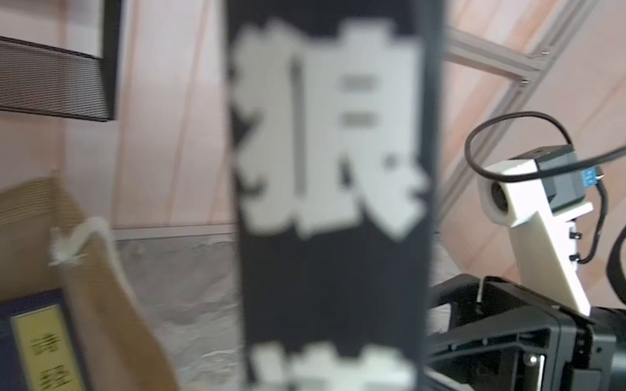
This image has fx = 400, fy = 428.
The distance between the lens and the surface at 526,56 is 725 millimetres.
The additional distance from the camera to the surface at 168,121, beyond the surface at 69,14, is 117 millimetres.
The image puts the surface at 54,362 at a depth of 331 millimetres.
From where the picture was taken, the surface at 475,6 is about 648 millimetres away.
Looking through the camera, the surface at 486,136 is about 838 millimetres away.
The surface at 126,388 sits 269 millimetres from the camera.
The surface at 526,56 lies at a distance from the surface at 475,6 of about 159 millimetres.
